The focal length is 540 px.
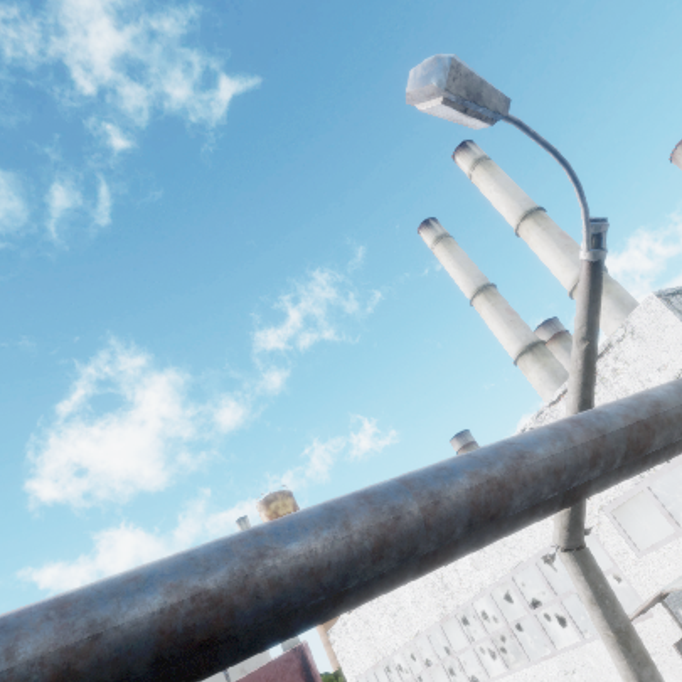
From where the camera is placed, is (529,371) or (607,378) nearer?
(607,378)

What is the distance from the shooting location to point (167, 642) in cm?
273

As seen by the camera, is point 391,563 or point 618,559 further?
point 618,559

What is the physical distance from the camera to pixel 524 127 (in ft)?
16.9

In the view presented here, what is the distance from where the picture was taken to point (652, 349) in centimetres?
1118

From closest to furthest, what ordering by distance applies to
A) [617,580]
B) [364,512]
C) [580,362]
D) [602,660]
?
1. [364,512]
2. [580,362]
3. [602,660]
4. [617,580]

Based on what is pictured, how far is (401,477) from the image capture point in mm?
3850

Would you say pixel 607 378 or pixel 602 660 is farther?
pixel 602 660

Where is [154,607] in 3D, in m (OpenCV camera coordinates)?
(-0.99, 1.42, 2.75)

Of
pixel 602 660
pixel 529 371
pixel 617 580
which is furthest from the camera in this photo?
pixel 529 371

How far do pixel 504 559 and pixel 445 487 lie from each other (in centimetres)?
1405

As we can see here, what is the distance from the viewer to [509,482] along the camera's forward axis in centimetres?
399

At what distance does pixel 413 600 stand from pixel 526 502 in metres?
19.1

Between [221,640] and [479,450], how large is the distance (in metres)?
2.34

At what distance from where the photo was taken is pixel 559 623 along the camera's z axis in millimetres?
24488

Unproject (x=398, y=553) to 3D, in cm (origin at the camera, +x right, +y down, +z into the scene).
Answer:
(38, 143, 348)

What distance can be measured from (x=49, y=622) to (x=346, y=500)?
5.91ft

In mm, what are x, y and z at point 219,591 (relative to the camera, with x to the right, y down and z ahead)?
(-675, 1407, 2900)

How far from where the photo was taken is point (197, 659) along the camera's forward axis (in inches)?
138

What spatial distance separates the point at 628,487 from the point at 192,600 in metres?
12.0

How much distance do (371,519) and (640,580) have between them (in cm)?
1182

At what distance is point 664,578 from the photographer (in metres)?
11.6

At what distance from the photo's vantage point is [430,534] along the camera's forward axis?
3.60 m
